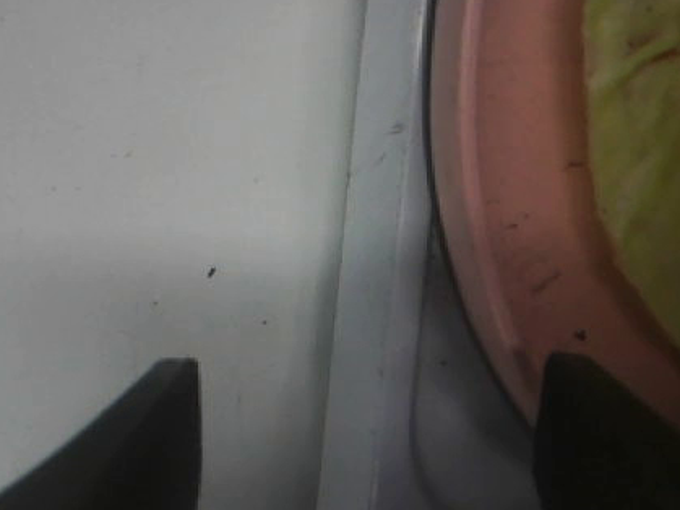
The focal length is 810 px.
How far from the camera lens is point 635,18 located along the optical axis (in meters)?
0.16

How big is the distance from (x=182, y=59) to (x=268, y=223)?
0.05 metres

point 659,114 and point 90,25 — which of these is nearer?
point 659,114

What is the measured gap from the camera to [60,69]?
0.19 m

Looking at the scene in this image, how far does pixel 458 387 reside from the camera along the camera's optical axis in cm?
18.6

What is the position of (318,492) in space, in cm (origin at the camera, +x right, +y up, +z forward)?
(-0.6, -6.6, 23.3)

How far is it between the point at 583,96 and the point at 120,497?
124mm

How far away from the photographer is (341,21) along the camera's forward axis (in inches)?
8.55

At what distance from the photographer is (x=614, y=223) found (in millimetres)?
173

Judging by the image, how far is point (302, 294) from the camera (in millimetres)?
224

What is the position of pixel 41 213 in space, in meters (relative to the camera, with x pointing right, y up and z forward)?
(-0.071, 0.010, 0.196)

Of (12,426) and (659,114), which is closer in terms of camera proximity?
(659,114)

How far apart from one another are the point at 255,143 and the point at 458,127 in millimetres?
74

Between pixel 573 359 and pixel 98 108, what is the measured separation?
5.23 inches

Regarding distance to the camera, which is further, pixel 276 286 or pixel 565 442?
pixel 276 286

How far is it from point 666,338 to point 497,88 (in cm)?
7.2

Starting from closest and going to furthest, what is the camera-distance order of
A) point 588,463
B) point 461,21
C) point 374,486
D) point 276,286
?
point 588,463 < point 461,21 < point 374,486 < point 276,286

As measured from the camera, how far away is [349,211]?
0.655 feet

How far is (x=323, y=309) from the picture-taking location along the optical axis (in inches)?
8.94

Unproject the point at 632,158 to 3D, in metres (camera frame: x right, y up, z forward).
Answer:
(0.061, 0.020, 0.167)

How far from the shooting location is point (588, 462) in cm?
10.1

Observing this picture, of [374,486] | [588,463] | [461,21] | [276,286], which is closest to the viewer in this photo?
[588,463]

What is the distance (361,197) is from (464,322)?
3.9 centimetres
